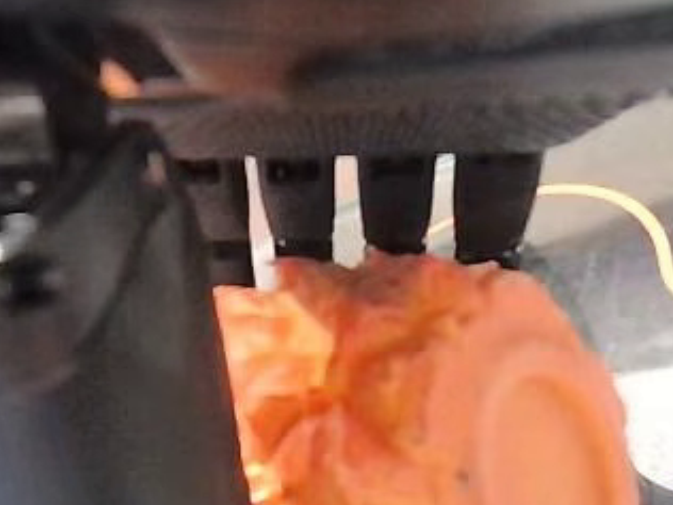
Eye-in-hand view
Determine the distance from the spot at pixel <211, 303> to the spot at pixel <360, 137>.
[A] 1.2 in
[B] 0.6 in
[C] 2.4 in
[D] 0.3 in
[A]
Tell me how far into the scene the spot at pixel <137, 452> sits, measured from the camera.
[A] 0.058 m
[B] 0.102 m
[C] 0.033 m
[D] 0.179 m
[A]
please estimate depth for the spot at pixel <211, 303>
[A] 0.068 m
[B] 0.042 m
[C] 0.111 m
[A]
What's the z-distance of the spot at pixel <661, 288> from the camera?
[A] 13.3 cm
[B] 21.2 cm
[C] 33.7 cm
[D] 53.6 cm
[B]
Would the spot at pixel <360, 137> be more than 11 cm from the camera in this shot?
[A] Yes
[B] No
[B]
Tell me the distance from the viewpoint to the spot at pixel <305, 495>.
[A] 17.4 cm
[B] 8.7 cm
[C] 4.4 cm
[B]
